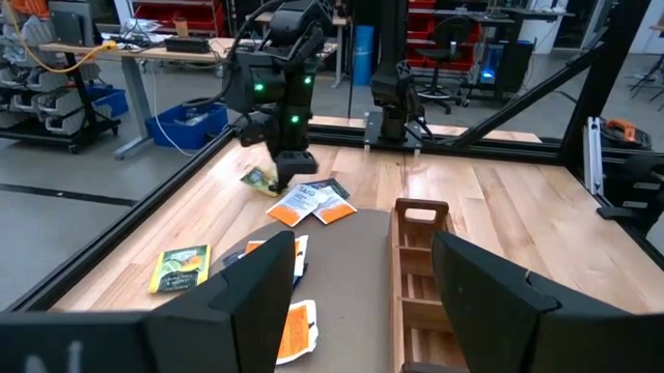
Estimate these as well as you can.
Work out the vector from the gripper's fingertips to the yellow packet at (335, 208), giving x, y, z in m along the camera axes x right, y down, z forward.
(-0.009, 0.011, 0.419)
